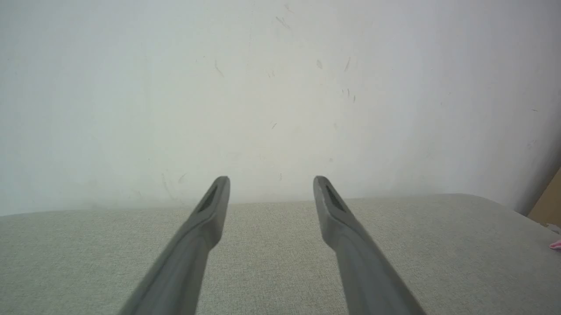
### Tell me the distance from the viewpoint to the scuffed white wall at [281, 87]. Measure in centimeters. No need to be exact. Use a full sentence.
The camera is separated from the scuffed white wall at [281, 87] by 45 cm.

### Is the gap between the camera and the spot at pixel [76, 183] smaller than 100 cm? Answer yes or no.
yes

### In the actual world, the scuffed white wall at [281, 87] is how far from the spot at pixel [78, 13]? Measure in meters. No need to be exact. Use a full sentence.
The distance of the scuffed white wall at [281, 87] from the spot at pixel [78, 13] is about 0.36 m.

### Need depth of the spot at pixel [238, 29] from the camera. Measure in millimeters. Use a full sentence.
The spot at pixel [238, 29] sits 391 mm from the camera.

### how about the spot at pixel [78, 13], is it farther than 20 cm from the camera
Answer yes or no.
yes

